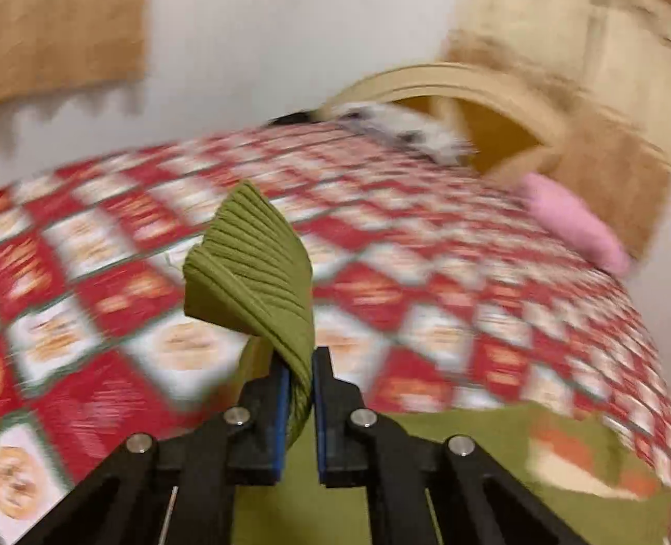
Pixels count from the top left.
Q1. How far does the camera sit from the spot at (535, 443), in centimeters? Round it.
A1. 24

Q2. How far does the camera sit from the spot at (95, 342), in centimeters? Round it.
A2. 21

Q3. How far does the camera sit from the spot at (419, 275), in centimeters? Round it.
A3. 44

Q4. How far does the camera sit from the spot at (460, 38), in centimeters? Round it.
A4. 122

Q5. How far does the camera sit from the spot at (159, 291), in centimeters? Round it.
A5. 28

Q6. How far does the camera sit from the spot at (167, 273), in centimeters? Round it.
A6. 30

